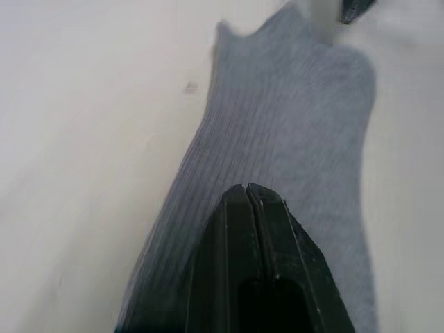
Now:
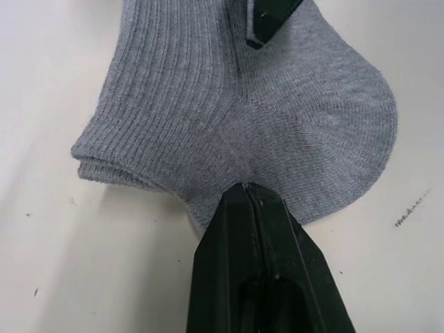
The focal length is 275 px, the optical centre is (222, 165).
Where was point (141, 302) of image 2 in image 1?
out of view
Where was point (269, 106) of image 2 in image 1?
hidden
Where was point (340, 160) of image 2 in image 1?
hidden
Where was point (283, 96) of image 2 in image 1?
hidden
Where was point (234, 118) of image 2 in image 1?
hidden
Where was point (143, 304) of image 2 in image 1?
out of view
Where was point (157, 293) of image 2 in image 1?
out of view
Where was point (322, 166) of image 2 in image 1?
hidden
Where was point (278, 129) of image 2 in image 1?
hidden
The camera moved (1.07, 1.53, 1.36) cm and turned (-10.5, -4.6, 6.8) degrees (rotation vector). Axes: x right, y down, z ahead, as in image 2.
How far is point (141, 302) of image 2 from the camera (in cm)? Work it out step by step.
Same point in image 1: out of view, so can't triangulate
Depth ≈ 8.7 cm
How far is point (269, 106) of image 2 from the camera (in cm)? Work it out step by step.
Same point in image 1: hidden, so can't triangulate
Depth ≈ 10.0 cm
